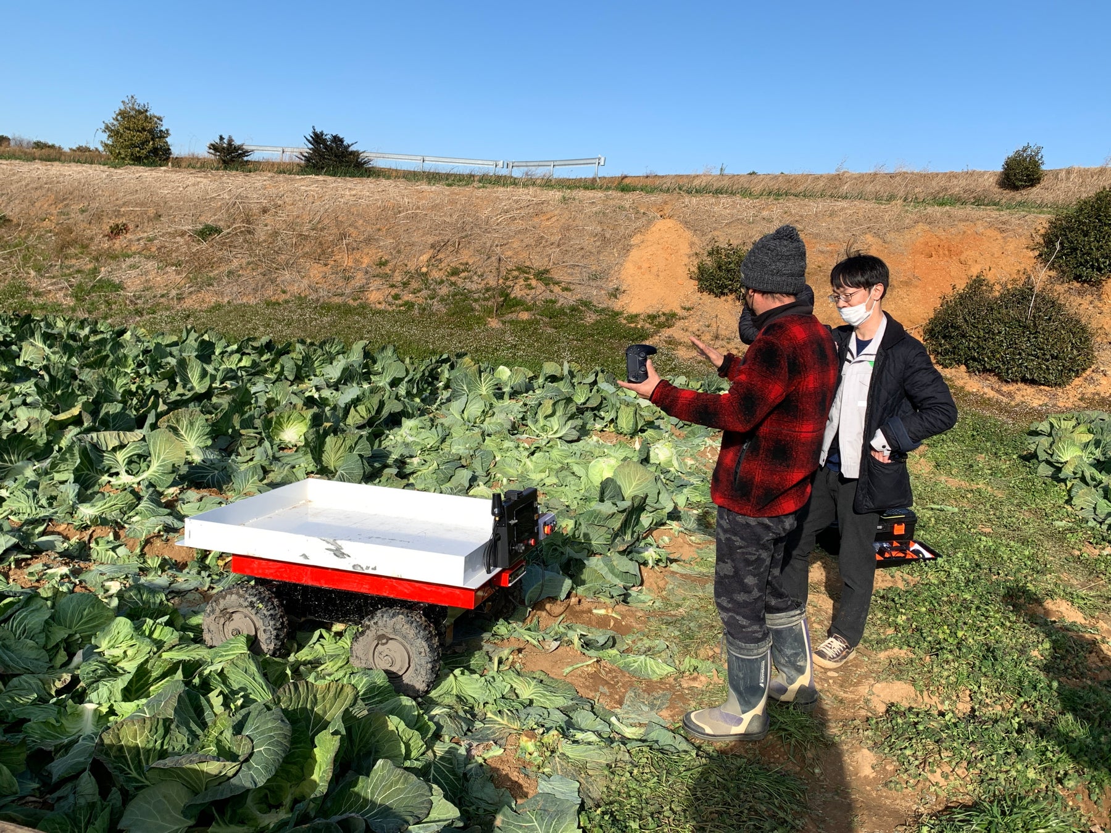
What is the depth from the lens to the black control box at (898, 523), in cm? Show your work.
Edges: (877, 524), (915, 524)
Real size across the view ~ 21.2 cm
Apparent size = 915 - 877 = 38 px
Focal length ~ 780 px
Depth = focal length * real size / apparent size = 780 * 21.2 / 38 = 435.2 cm
